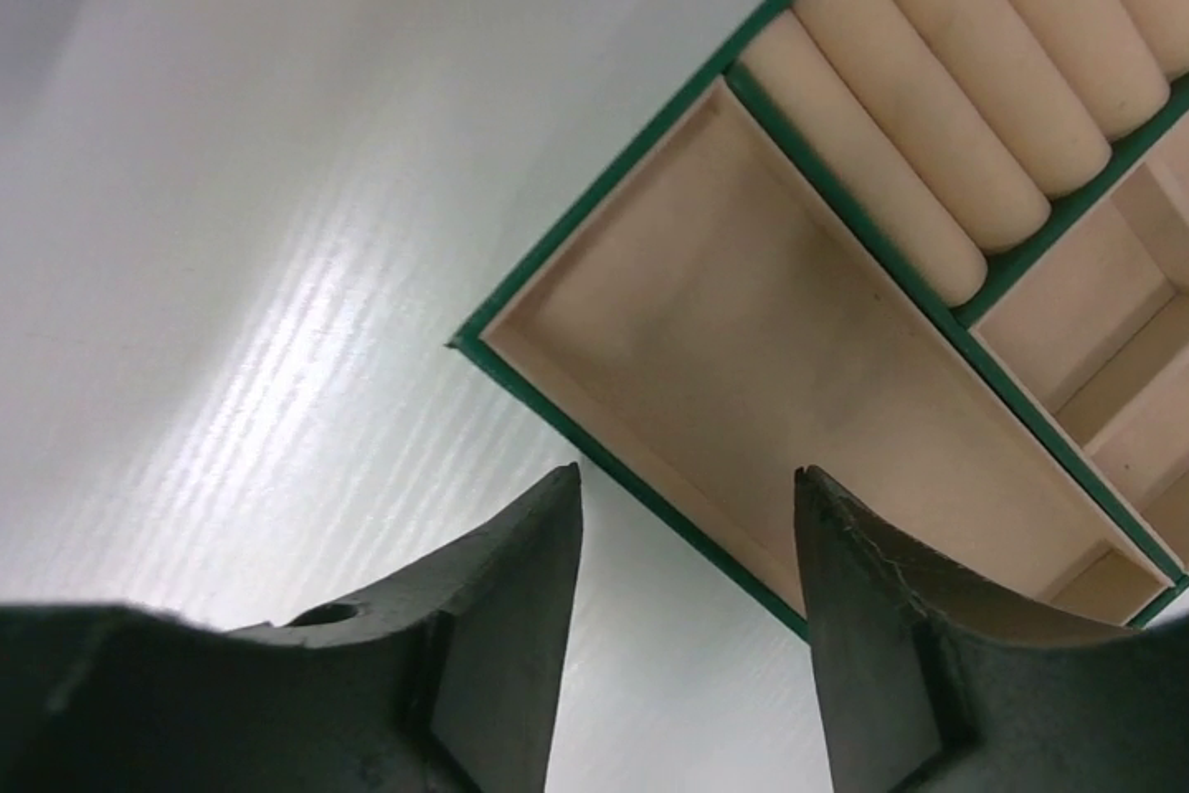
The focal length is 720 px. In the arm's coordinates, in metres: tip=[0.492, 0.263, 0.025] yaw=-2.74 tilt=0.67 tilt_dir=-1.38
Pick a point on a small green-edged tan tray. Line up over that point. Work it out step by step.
Small green-edged tan tray: pixel (775, 356)
Where the gripper would land: (680, 466)
Offset right in the picture ≈ 0.021 m
Offset up in the picture ≈ 0.025 m
Picture right, in the arm's axes = (cos(yaw), sin(yaw)) = (cos(-2.74), sin(-2.74)) = (-0.920, -0.391)
Picture up, in the arm's axes = (-sin(yaw), cos(yaw)) = (0.391, -0.920)
Move = offset right * picture right + offset up * picture up = 0.021 * (-0.920, -0.391) + 0.025 * (0.391, -0.920) = (-0.010, -0.031) m
Target = tip + move = (0.492, 0.263) + (-0.010, -0.031) = (0.482, 0.232) m
Distance to move = sqrt((-0.010)^2 + (-0.031)^2) = 0.033 m
Lined up before moving (within 0.02 m)? 0.033 >= 0.02, so no
